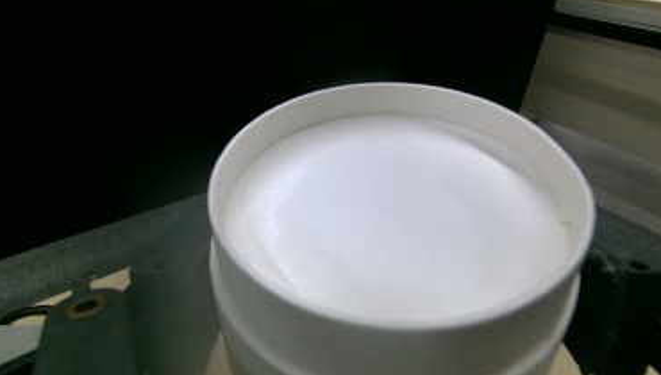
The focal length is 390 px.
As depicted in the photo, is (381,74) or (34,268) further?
(34,268)

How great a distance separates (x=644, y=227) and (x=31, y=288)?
2.27 meters

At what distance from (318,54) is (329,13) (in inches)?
4.38

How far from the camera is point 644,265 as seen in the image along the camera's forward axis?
6.5cm

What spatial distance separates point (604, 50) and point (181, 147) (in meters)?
1.48

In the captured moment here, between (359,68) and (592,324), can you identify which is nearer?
(592,324)

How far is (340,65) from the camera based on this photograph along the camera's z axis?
1110 mm

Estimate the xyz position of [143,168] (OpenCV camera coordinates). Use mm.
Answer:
(-589, -60, 1242)

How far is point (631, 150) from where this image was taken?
1.35 m

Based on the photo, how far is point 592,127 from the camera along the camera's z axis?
144.1cm

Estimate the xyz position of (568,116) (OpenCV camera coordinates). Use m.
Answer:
(0.948, -0.281, 1.509)

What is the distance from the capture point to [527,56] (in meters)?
1.24

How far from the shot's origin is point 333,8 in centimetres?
103.7

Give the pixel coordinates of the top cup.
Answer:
(393,211)

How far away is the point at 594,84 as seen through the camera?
4.565 ft

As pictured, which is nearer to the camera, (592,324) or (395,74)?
(592,324)

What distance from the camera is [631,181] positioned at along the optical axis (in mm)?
1622

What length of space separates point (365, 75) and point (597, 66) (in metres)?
0.90
